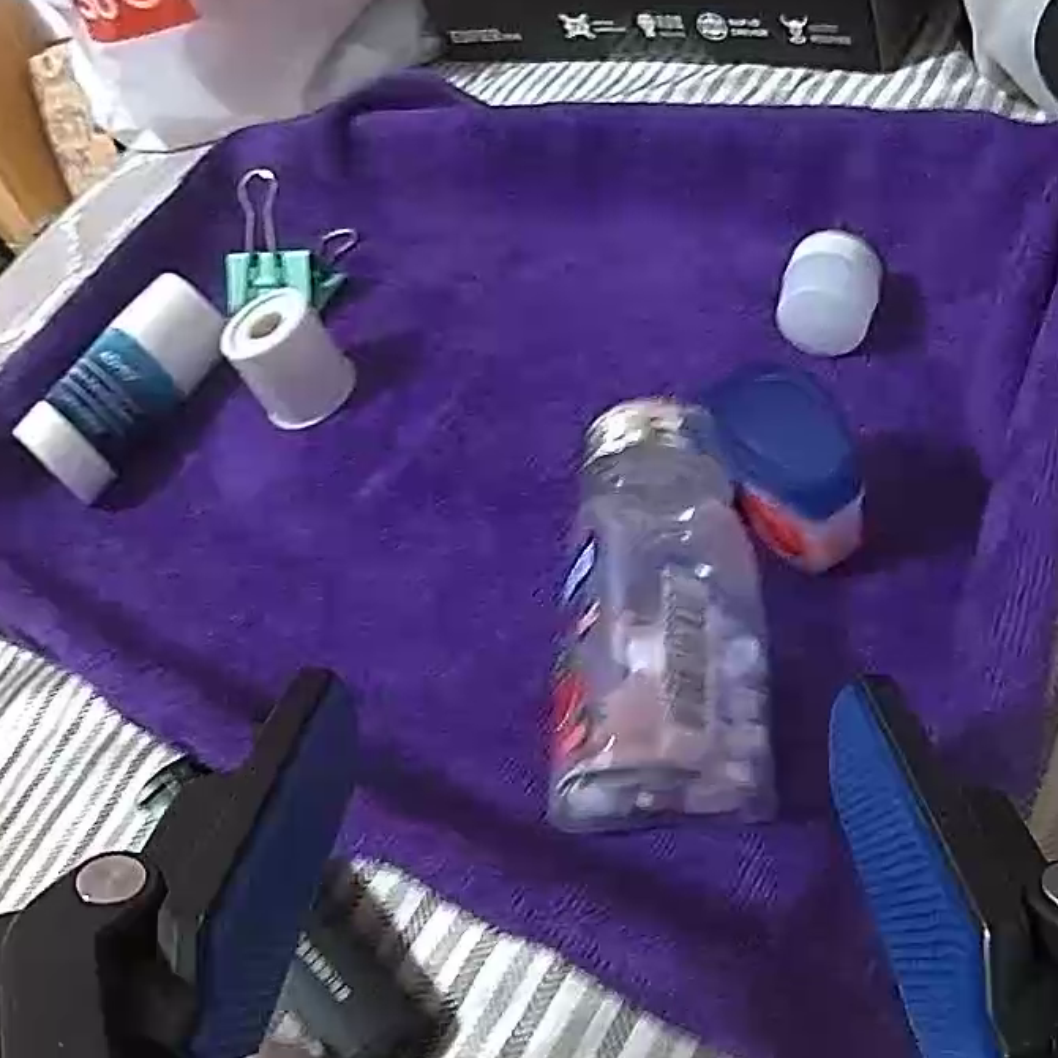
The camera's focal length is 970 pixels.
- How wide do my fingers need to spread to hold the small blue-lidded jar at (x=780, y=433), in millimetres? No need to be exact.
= 23
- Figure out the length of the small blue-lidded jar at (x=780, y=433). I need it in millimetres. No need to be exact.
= 41
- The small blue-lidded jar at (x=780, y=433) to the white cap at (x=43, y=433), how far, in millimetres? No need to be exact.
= 225
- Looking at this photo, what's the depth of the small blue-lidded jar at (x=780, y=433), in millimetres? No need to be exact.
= 178
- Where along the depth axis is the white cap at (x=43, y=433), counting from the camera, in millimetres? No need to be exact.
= 268
